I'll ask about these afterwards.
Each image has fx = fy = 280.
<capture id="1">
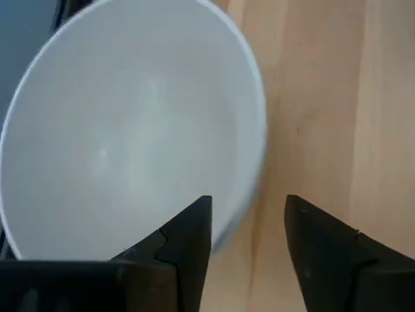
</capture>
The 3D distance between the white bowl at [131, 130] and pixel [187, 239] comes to 5.0 in.
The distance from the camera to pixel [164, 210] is 6.9 in.
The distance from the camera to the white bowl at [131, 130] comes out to 7.1 in.
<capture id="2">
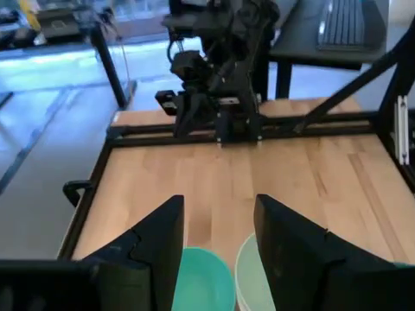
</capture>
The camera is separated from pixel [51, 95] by 111.1 in.
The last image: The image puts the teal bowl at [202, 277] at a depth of 18.8 in.
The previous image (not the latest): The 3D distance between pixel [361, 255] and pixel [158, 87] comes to 5.6 in.
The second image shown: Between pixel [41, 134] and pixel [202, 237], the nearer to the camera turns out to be pixel [202, 237].
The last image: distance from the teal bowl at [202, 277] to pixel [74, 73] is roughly 127.9 in
